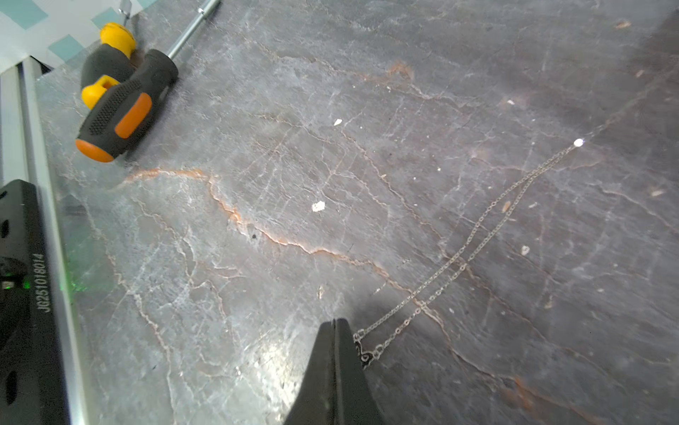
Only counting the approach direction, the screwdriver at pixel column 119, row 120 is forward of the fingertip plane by 5 inches.
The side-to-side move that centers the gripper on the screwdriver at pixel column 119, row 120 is 6 inches left.
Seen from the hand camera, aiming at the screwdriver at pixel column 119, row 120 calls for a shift up.
